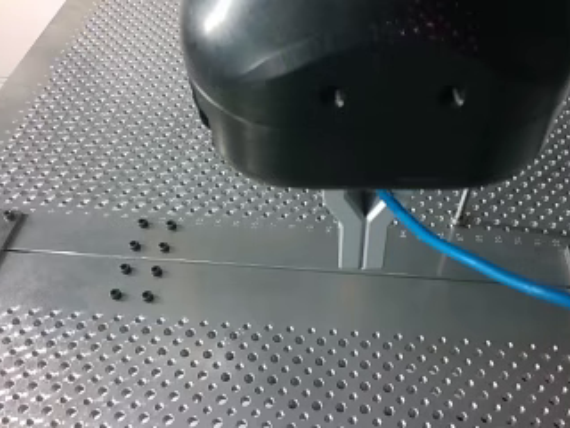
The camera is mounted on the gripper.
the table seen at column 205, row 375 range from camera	47.5 cm.
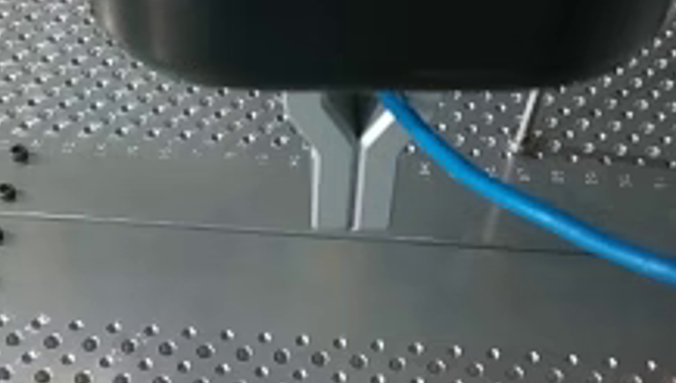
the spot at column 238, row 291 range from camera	51.6 cm.
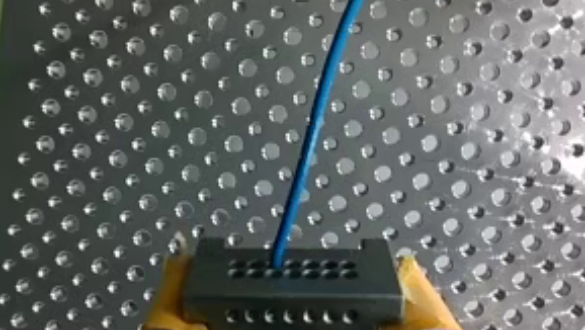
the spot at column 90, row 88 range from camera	32.4 cm.
